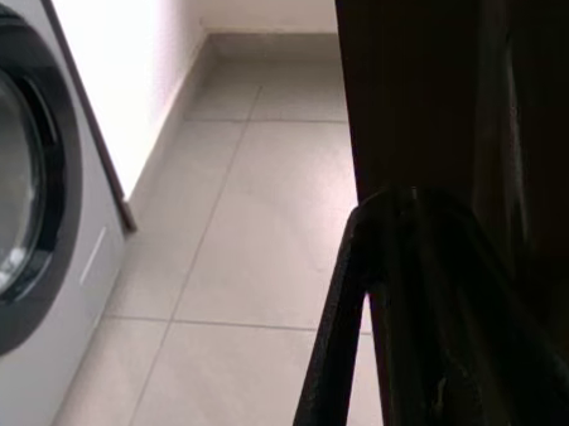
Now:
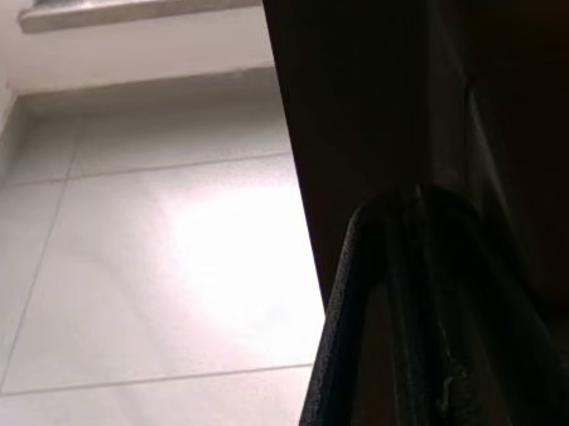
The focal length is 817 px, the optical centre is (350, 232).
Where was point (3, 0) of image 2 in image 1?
out of view
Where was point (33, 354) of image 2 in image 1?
[212, 286]
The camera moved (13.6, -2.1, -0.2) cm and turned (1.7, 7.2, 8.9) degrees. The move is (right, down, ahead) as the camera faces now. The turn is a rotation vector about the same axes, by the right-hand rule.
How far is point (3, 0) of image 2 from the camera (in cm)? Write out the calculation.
In image 1: out of view, so can't triangulate
Depth ≈ 176.2 cm
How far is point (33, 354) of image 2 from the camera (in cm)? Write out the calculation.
In image 1: (212, 286)
Lens distortion: small
Without the rotation = (212, 286) rotated by (-1.7, -7.2, -8.9) degrees = (116, 342)
Parallax in x = 116 - 33 = 83 px
Pixels from centre = 116 - 350 = -234 px
Depth = (focal length * move right - pixels from centre * move ahead) / parallax = (817 * 13.6 - (-234) * (-0.2)) / 83 = (11111.2 - 46.8) / 83 = 11064.4 / 83 = 133.3 cm
